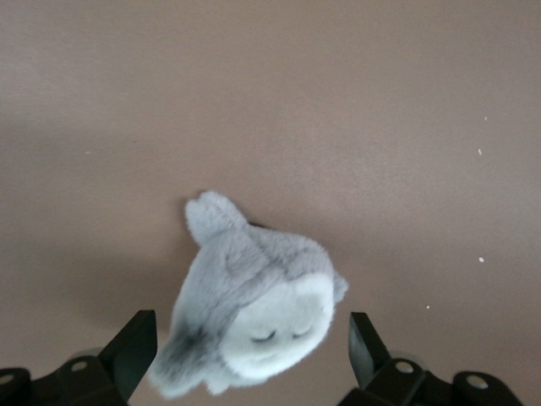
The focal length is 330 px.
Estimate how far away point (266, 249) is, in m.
0.18
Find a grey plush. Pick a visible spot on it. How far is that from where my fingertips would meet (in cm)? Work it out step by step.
Where the fingertips would meet: pixel (252, 330), depth ~ 16.4 cm
Grey plush: pixel (254, 304), depth ~ 15.9 cm
Forward = object depth - fingertip depth = 15.9 - 16.4 = -0.5 cm
Right of the fingertips ~ 0.1 cm
Down from the fingertips ~ -1.5 cm
Total distance = sqrt(forward**2 + right**2 + down**2) = sqrt((-0.5)**2 + 0.1**2 + (-1.5)**2) = 1.6 cm
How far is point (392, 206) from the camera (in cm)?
22.8
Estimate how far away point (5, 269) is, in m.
0.18
